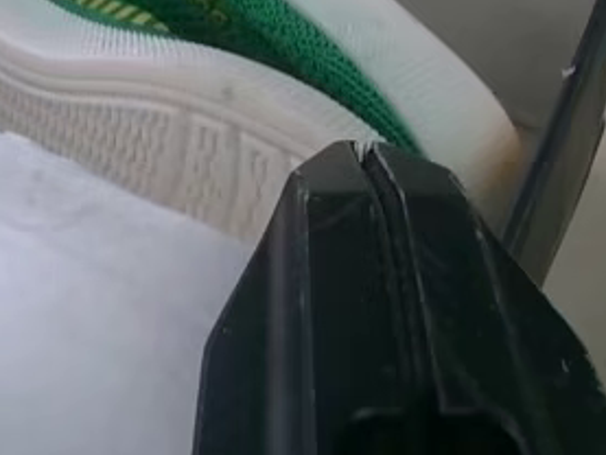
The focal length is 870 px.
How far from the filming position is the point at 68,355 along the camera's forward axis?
99 mm

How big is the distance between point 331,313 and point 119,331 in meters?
0.04

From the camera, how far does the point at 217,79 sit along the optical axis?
0.458 feet

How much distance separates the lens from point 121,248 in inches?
4.12

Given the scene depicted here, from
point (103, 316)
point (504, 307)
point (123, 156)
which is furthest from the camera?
point (123, 156)

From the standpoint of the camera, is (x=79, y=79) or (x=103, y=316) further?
(x=79, y=79)

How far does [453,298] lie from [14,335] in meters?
0.06

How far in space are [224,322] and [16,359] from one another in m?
0.04

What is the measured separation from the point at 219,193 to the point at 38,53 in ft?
0.15

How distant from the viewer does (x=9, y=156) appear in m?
0.11

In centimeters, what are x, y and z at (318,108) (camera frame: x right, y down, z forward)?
(0.2, -2.0, 14.1)

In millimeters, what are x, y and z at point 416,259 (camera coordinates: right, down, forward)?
(9, 2, 70)

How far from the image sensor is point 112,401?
3.78 inches

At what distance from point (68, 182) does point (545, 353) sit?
0.07 meters

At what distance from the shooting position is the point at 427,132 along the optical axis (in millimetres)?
145

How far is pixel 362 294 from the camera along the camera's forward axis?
0.216 ft

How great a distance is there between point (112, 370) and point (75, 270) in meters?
0.01

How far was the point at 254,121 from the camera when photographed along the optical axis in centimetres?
13.6

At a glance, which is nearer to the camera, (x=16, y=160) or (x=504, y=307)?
(x=504, y=307)

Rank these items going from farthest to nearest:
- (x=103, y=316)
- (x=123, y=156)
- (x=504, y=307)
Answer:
(x=123, y=156) > (x=103, y=316) > (x=504, y=307)

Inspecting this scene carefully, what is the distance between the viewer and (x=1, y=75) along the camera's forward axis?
6.24 inches

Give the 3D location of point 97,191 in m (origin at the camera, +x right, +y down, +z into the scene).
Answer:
(-0.026, -0.005, 0.108)
